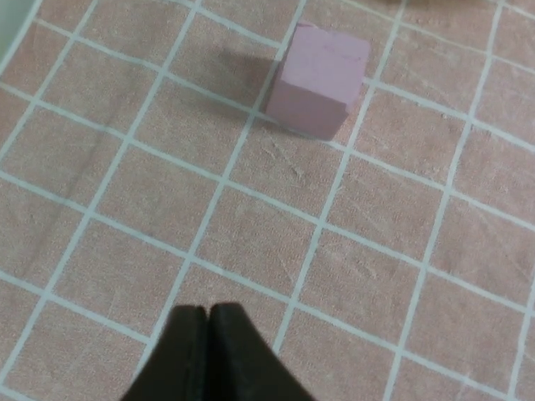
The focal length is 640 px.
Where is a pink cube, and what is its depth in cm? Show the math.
Location: (316, 85)
Edges: (301, 132), (335, 32)
Size in pixels = √((335 - 301)² + (132 - 32)²) = 106 px
Physical size ≈ 4.8 cm
Distance = focal length · physical size / size in pixels = 640 · 4.8 / 106 = 29.0 cm
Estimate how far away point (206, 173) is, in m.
0.29
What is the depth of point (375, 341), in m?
0.27
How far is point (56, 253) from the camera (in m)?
0.28
